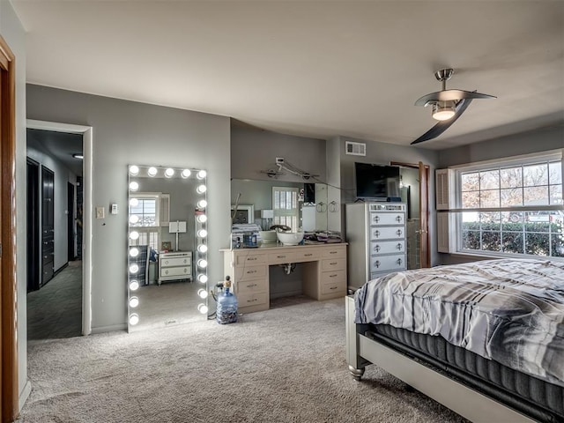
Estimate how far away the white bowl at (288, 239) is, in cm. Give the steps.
Endpoints: (276, 235), (303, 235)
Actual span ≈ 37.7 cm
Span in the image = 303 − 276 = 27 px
Focal length ≈ 310 px
Distance = focal length × actual span / span in the image = 310 × 37.7 / 27 = 432.9 cm
